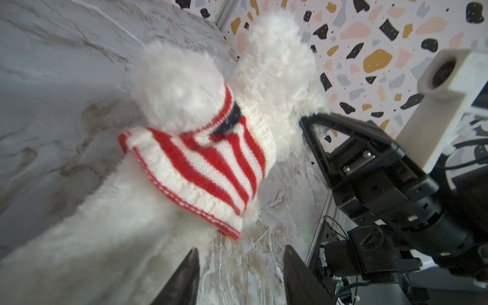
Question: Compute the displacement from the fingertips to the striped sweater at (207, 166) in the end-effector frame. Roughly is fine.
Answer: Getting the fingertips onto the striped sweater requires moving 0.02 m left, 0.04 m up and 0.03 m forward.

